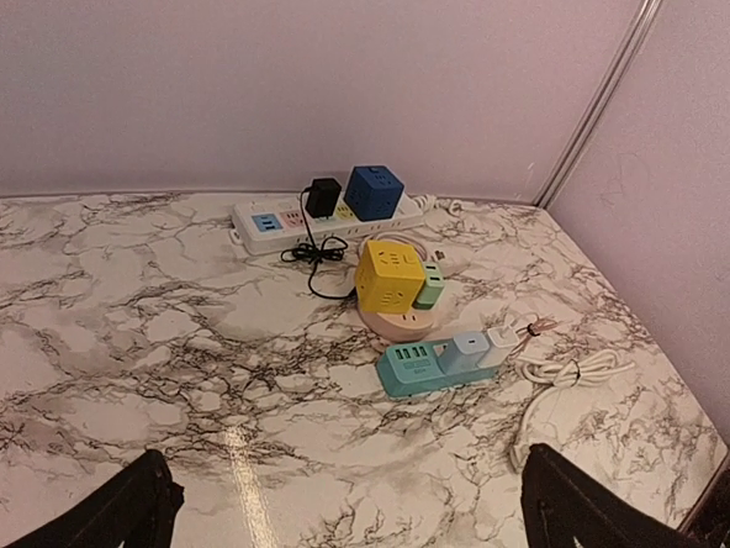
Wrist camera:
[INFO] the teal socket block seen at (429, 294) separation from fingertips: 40.2 cm
[INFO] the yellow cube socket forward distance from tips along the approach axis: 33.1 cm
[INFO] lateral correction for the yellow cube socket: right
